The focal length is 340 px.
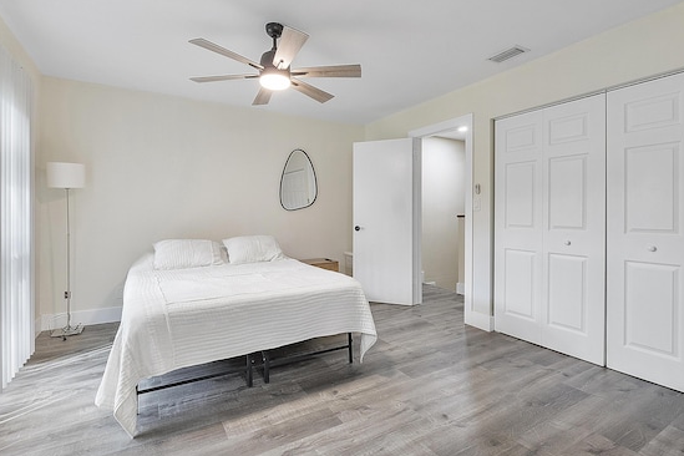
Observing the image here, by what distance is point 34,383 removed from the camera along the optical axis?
7.91ft

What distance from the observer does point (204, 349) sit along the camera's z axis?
6.69 ft

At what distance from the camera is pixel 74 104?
3.47 meters

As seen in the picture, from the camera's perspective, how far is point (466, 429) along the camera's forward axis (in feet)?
6.30

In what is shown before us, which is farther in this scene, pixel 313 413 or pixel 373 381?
pixel 373 381

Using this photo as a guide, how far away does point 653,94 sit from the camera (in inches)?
92.1

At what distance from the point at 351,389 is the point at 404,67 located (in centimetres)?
275

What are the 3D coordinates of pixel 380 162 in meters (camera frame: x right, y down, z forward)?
(0.51, -0.86, 4.48)

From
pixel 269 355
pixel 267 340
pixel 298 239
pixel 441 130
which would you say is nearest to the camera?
pixel 267 340

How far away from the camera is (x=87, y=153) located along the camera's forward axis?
11.7ft

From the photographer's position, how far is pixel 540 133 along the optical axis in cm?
301

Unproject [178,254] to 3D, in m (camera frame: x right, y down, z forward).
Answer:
(-1.65, 0.27, 3.48)

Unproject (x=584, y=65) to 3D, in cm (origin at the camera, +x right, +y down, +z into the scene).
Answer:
(189, -127, 263)

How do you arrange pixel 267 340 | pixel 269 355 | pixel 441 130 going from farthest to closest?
pixel 441 130, pixel 269 355, pixel 267 340

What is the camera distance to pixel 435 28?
96.6 inches

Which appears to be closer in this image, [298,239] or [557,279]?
[557,279]

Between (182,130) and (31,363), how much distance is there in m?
2.59

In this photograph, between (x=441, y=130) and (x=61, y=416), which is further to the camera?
(x=441, y=130)

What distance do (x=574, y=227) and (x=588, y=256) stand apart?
0.25 metres

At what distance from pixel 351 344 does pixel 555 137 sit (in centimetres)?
244

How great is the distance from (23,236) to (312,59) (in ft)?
8.88

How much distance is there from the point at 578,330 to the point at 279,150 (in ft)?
12.4

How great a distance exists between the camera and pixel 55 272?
3.46 meters
